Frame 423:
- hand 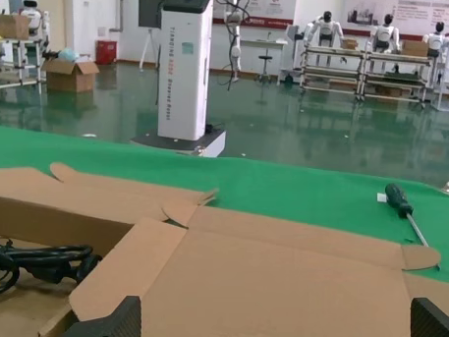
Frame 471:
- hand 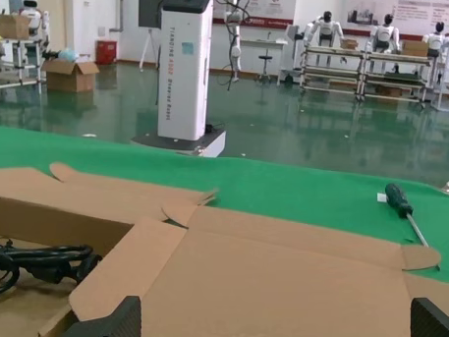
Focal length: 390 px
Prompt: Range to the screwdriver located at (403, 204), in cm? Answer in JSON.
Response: {"value_cm": 63.3}

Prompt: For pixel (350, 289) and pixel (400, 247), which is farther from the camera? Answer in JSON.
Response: {"value": "pixel (400, 247)"}

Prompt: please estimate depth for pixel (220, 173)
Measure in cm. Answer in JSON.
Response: {"value_cm": 76.3}

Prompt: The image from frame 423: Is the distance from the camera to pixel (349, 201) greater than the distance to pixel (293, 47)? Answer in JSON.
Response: {"value": false}

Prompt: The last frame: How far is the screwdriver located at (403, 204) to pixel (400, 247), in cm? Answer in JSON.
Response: {"value_cm": 16.0}

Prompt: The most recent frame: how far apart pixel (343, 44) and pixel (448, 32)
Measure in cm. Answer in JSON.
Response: {"value_cm": 168.6}

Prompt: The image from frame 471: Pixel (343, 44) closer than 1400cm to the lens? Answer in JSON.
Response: {"value": true}

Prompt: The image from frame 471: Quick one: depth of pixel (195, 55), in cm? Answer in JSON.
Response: {"value_cm": 243.3}

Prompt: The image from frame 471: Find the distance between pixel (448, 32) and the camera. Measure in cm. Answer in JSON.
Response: {"value_cm": 574.7}

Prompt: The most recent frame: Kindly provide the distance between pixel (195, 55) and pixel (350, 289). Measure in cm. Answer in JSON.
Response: {"value_cm": 223.3}

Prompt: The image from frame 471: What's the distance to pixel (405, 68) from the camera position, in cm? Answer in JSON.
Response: {"value_cm": 556.9}

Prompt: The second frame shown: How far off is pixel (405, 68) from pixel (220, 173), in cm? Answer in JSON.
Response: {"value_cm": 573.6}

